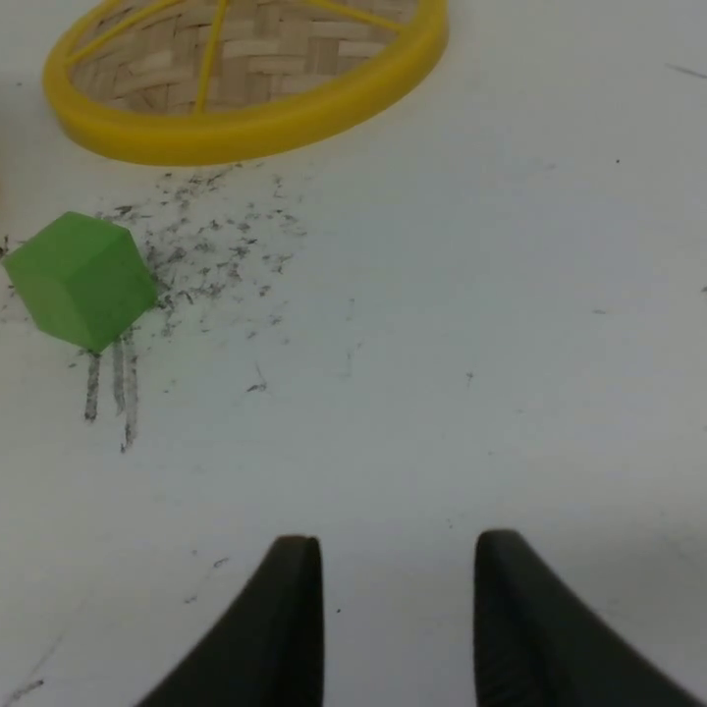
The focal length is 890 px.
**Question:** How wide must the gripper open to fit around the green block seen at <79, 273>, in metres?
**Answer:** 0.048 metres

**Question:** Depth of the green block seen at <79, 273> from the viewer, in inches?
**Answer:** 12.3 inches

